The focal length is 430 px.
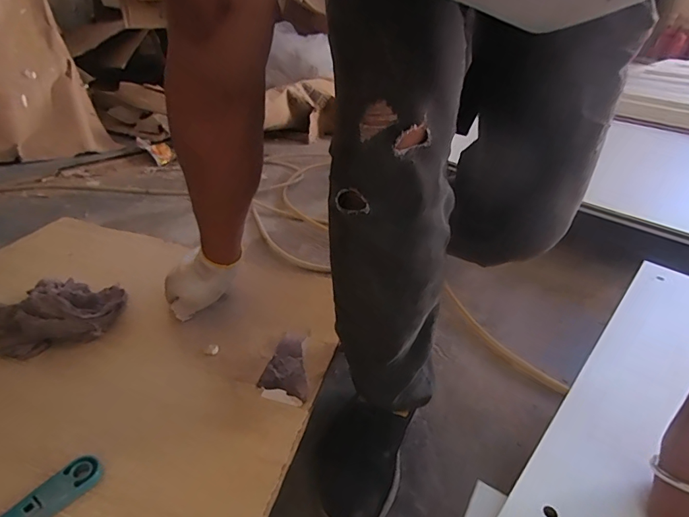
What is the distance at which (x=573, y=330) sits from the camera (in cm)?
87.2

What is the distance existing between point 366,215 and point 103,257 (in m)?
0.55

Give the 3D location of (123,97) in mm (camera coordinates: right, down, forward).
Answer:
(-767, -557, 1458)

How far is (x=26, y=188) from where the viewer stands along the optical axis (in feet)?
3.61

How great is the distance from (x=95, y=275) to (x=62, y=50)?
38.31 inches

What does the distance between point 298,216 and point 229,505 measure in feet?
2.68

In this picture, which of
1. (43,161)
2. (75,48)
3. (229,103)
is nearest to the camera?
(229,103)

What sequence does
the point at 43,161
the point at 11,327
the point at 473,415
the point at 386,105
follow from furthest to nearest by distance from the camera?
the point at 43,161, the point at 473,415, the point at 11,327, the point at 386,105

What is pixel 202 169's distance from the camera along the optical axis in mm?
454

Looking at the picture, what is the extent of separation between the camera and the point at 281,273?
0.94 metres

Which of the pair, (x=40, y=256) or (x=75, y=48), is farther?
(x=75, y=48)

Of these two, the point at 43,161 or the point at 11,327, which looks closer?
the point at 11,327

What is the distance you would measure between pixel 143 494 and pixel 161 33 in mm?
1678

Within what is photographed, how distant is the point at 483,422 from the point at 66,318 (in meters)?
0.60

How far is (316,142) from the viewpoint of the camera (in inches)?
65.52

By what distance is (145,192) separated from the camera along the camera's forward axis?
1.17m

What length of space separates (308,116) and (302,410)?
1331mm

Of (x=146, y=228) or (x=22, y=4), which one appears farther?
(x=22, y=4)

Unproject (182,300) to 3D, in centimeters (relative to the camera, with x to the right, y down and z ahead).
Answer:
(-22.0, 5.7, 57.5)

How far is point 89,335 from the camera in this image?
543mm

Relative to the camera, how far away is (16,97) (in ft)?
3.71

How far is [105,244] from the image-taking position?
0.74m

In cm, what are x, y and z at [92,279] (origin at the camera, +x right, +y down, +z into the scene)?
(-39.2, 3.3, 65.3)
